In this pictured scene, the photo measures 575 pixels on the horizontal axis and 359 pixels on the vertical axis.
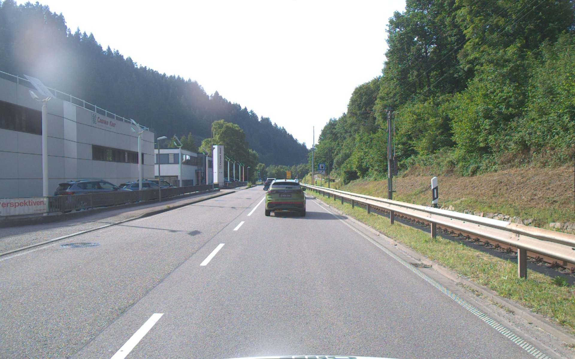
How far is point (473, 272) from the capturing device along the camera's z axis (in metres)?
7.42

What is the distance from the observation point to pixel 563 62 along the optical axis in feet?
85.8

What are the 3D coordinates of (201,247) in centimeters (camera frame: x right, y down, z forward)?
(-201, 151, 1076)

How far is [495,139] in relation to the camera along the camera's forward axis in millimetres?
32283

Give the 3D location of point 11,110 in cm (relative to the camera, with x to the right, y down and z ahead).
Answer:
(-1651, -373, 2847)

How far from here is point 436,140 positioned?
50294 millimetres

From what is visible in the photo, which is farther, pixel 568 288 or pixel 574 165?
pixel 574 165

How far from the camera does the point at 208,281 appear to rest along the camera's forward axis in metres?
7.12

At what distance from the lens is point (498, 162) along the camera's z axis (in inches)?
1266

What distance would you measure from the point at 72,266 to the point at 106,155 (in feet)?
125

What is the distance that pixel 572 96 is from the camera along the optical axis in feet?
80.7

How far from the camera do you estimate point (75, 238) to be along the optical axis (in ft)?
39.4

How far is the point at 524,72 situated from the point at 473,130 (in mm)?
4969

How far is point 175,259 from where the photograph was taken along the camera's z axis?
29.7 feet

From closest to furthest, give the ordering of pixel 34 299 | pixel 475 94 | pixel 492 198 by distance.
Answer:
pixel 34 299 → pixel 492 198 → pixel 475 94

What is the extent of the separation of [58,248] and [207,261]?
12.3 ft

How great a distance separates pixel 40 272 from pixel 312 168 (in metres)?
44.1

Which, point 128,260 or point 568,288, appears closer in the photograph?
point 568,288

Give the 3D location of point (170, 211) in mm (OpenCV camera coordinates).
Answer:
(-5469, 1514, 21716)

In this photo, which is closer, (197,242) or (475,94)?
(197,242)

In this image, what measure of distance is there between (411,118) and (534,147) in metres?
22.8

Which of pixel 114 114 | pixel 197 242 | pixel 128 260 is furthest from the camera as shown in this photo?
pixel 114 114

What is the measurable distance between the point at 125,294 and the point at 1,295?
5.19 feet
